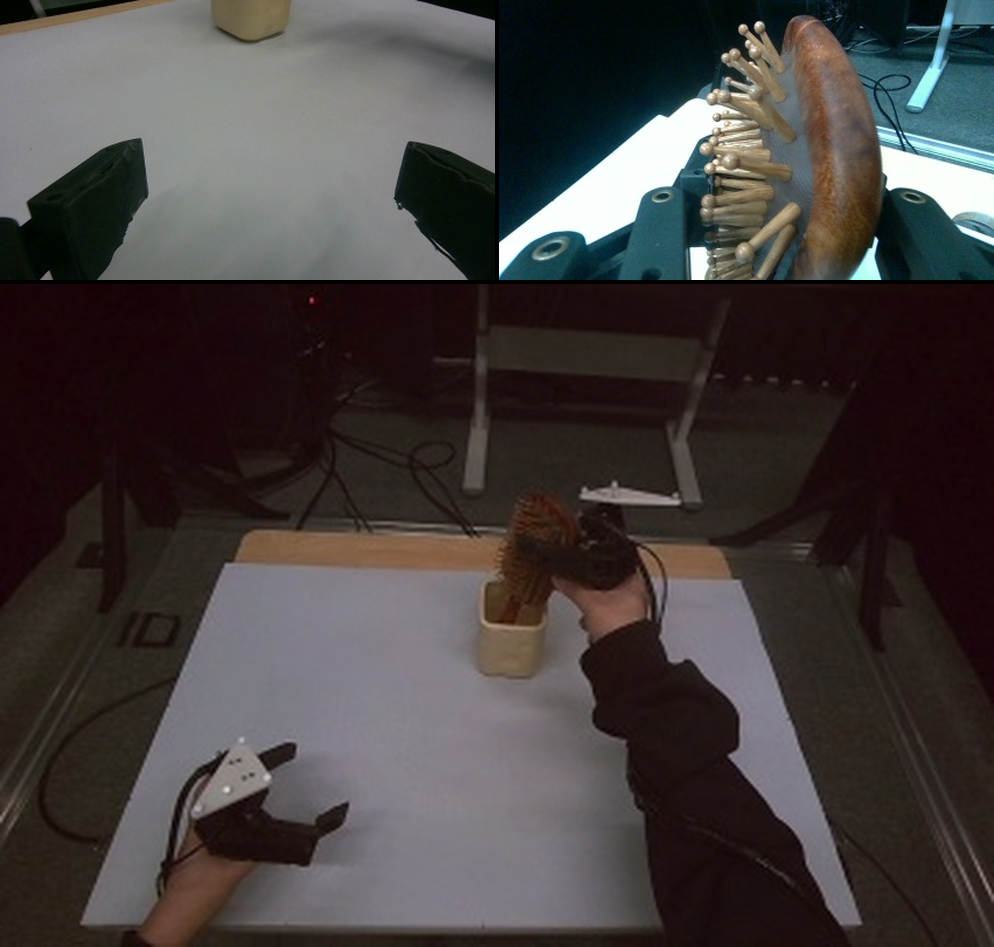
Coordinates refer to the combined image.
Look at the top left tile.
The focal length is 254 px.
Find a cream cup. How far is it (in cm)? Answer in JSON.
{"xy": [252, 20], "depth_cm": 29.4}
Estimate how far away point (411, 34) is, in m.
0.374
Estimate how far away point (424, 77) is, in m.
0.287
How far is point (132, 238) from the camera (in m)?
0.141
